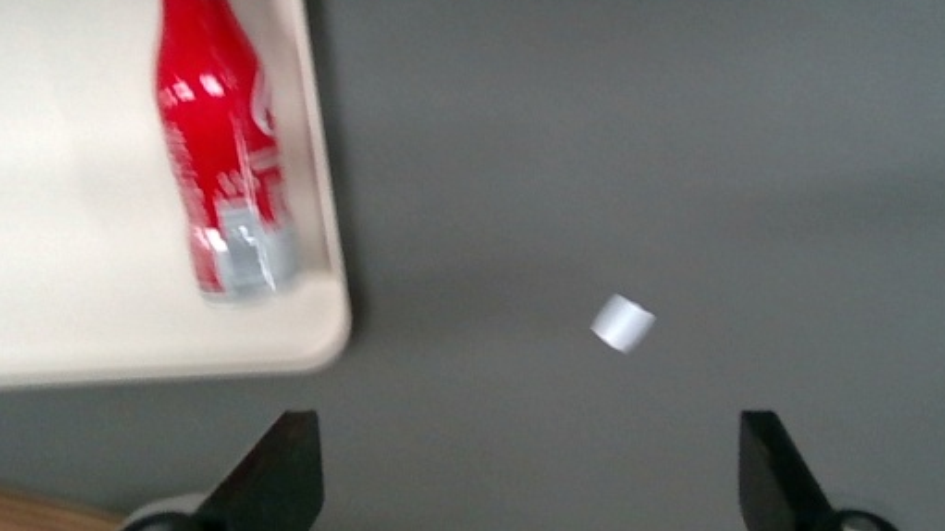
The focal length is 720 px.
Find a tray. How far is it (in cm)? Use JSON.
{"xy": [78, 293], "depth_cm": 41.0}
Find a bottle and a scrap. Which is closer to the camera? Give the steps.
Bottle: pixel (217, 128), depth ≈ 32.7 cm
Scrap: pixel (624, 324), depth ≈ 42.2 cm
Compare the depths: 32.7 < 42.2
Closer: bottle
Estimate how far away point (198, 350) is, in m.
0.420
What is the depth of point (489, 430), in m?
0.438
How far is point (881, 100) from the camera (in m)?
0.391
